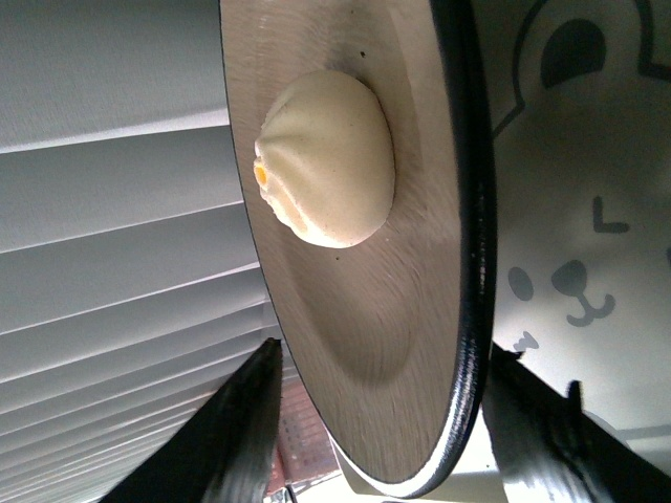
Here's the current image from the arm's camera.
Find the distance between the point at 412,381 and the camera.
134mm

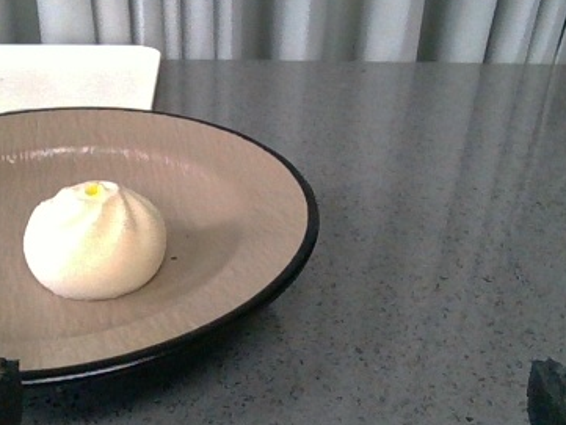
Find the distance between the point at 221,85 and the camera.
592mm

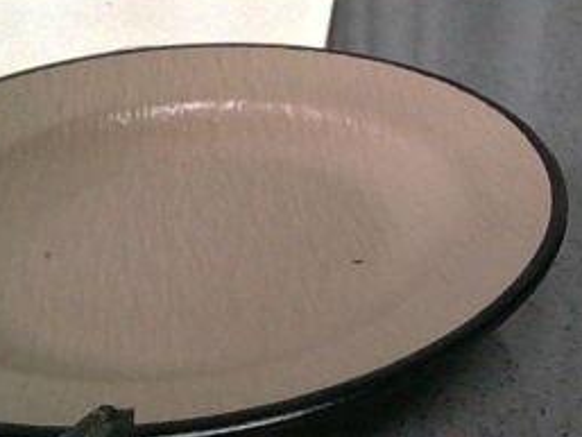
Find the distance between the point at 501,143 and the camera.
293mm

